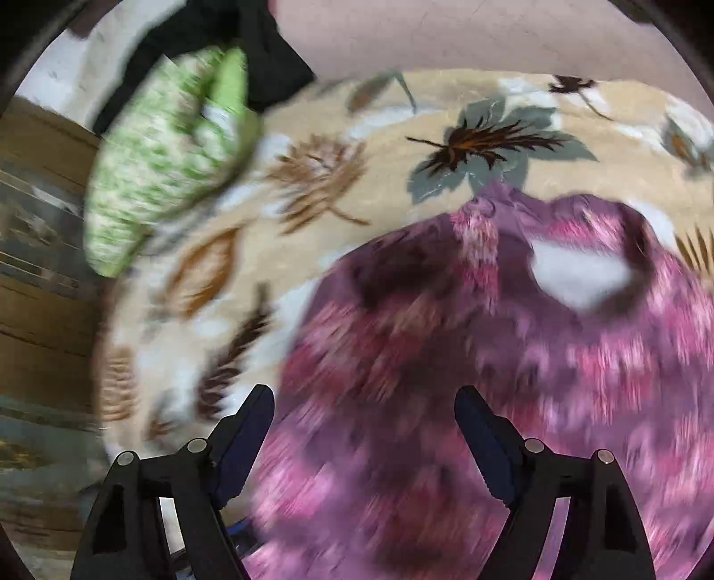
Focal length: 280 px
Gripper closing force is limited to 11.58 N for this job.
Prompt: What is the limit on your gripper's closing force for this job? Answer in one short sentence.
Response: My closing force is limited to 11.58 N.

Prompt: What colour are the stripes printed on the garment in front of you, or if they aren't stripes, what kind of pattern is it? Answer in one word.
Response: Floral

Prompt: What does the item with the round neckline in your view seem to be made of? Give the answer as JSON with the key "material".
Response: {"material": "fabric"}

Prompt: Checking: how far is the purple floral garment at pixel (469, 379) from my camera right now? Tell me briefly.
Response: The purple floral garment at pixel (469, 379) appears at a camera distance of 0.098 metres.

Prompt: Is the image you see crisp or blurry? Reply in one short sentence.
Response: The image looks somewhat blurry and smeared.

